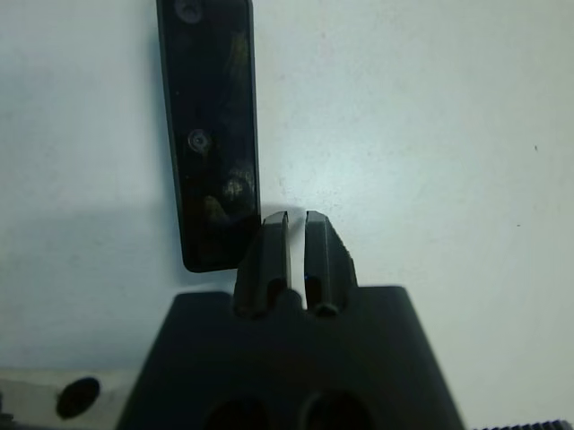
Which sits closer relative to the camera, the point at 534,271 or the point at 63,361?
the point at 63,361

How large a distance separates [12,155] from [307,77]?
10.6 centimetres

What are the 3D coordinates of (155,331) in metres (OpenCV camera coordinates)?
(-0.059, 0.043, 0.111)

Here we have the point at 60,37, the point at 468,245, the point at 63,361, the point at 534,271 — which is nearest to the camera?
the point at 60,37

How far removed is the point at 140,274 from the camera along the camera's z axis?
0.339ft

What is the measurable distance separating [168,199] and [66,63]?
51 millimetres

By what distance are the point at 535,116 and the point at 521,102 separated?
0.017 metres

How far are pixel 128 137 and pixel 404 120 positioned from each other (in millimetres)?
117

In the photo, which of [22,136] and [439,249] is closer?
[22,136]

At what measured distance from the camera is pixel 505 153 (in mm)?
153

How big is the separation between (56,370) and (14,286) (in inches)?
1.46

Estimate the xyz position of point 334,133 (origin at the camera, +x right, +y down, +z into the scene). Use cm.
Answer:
(1.7, -4.2, 11.7)

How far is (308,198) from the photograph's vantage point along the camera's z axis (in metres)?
0.120

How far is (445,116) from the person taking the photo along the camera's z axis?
5.26 inches

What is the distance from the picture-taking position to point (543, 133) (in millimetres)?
161

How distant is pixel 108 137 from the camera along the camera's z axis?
0.090m

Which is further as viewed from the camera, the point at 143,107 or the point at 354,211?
the point at 354,211

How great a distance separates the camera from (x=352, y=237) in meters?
0.133

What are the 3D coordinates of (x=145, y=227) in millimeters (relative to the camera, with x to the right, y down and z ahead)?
(-57, -1, 100)

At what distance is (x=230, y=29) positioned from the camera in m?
0.085

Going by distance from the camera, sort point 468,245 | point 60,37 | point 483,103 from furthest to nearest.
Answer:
1. point 468,245
2. point 483,103
3. point 60,37

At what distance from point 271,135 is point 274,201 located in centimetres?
2.7

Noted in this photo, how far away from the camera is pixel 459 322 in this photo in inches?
6.88
